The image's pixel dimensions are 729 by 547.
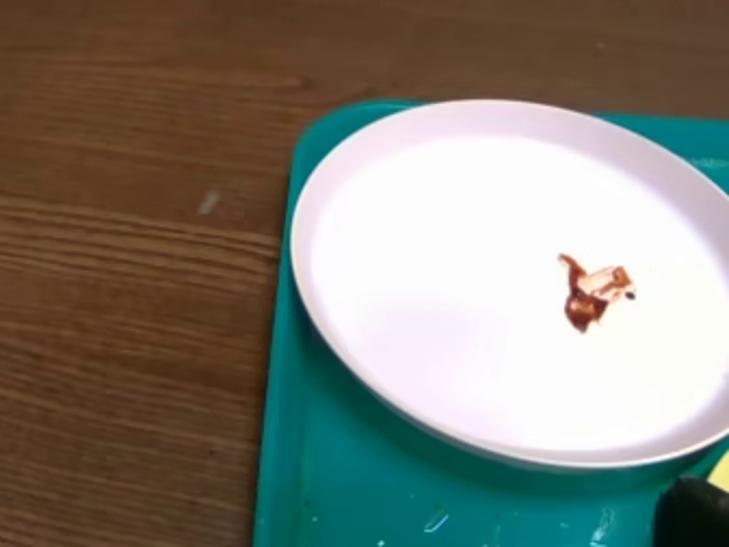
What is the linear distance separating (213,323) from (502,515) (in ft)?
0.403

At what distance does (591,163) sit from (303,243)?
5.54 inches

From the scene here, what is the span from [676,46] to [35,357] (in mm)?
390

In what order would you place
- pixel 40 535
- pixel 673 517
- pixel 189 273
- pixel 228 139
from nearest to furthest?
pixel 673 517 < pixel 40 535 < pixel 189 273 < pixel 228 139

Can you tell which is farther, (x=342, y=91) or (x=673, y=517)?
(x=342, y=91)

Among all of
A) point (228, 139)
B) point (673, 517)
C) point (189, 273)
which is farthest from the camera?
point (228, 139)

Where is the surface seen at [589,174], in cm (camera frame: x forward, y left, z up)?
(32.0, -10.0, 4.5)

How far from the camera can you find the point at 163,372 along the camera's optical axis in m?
0.249

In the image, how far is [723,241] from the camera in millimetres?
290

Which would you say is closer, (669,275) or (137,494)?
(137,494)

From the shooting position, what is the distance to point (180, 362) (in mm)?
253

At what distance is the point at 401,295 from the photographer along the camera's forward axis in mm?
273

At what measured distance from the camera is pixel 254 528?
20.0cm

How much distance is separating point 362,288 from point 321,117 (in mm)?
121

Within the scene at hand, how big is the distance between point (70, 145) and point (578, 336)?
0.244 m

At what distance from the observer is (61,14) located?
1.336ft

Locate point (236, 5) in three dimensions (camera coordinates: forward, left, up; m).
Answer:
(0.426, 0.079, 0.166)

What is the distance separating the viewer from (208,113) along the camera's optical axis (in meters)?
0.353

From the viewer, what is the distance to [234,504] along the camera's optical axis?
0.220 m

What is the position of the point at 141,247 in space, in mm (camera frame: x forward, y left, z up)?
(288, 93, 11)

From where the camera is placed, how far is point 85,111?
34.7cm

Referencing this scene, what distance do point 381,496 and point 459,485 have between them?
0.084 feet

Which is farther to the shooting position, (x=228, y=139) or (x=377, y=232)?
(x=228, y=139)
